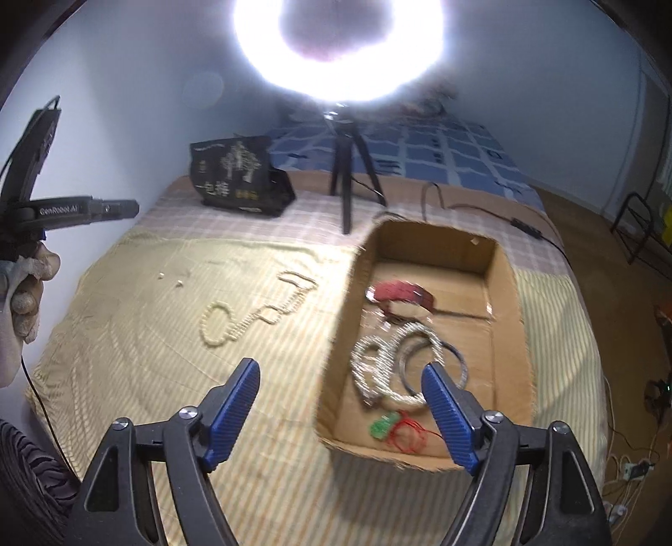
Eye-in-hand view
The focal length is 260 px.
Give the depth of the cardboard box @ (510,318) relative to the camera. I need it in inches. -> approx. 9.0 inches
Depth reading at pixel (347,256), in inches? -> approx. 14.0 inches
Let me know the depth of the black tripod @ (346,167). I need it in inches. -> approx. 14.2 inches
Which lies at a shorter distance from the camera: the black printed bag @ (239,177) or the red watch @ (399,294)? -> the red watch
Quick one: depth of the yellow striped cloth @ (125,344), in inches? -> approx. 11.0 inches
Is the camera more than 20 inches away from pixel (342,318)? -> no
